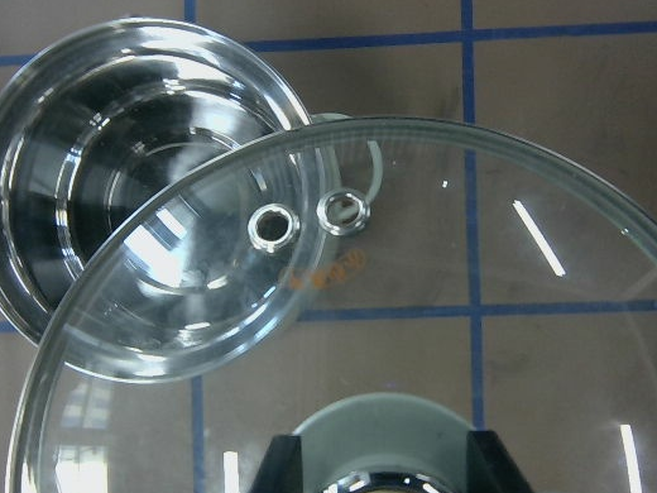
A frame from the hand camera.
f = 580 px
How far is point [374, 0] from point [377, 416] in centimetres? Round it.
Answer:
Around 42 cm, point to point.
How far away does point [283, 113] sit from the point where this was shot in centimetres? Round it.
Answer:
38 cm from the camera.
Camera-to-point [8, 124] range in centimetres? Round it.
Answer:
The depth is 39 cm.
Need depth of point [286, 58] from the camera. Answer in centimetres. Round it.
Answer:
Approximately 50 cm.
